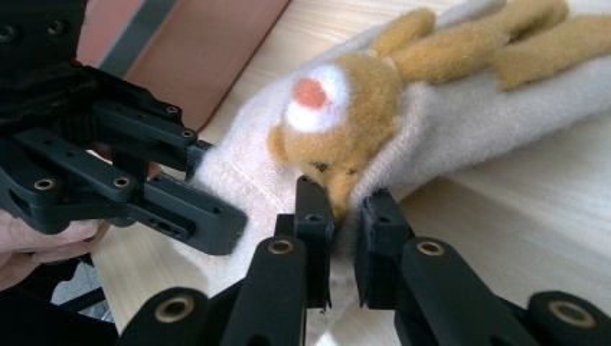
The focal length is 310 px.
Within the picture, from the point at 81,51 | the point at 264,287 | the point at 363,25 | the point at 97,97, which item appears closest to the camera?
the point at 264,287

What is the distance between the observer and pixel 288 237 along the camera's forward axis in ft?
0.233

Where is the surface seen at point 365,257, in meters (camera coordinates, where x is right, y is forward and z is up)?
(0.015, 0.080, -0.022)

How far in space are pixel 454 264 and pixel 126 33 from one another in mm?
215

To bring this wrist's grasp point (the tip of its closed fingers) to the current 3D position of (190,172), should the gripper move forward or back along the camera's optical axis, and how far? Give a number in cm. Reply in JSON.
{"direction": "forward", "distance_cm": 4.2}

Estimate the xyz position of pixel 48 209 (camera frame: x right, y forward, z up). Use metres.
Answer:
(-0.089, 0.108, -0.013)

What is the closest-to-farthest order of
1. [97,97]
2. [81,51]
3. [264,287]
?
1. [264,287]
2. [97,97]
3. [81,51]

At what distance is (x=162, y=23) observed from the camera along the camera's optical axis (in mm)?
201

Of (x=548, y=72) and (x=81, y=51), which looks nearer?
(x=548, y=72)

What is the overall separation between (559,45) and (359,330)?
13.1 centimetres

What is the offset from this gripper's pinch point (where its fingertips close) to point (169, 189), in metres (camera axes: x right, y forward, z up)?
(-0.061, 0.008, 0.000)

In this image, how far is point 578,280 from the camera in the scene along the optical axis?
0.359ft

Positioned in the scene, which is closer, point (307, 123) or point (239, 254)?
point (307, 123)

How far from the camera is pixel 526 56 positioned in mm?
93

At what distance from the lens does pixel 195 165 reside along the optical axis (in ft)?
0.497

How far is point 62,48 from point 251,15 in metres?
0.138

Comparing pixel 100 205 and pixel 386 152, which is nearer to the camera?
pixel 386 152

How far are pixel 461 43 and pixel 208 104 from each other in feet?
0.676

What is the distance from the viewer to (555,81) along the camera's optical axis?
0.311 feet

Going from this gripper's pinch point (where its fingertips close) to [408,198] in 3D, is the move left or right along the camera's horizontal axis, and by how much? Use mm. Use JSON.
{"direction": "right", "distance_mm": 41}

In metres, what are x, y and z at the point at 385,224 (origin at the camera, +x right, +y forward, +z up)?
(0.019, 0.073, -0.012)

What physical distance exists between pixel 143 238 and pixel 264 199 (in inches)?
7.53

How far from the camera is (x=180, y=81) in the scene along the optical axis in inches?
9.01

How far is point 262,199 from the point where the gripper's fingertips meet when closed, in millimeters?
24

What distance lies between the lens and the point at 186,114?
24.5 centimetres

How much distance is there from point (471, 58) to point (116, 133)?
6.30 inches

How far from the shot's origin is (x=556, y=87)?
0.094m
